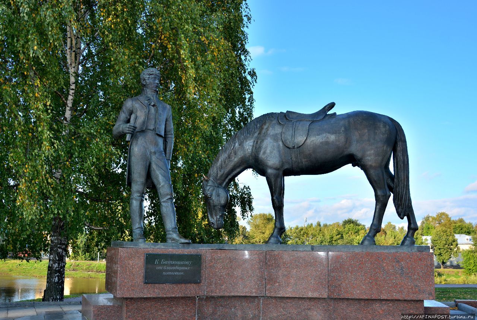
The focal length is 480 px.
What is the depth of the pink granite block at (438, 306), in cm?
662.1
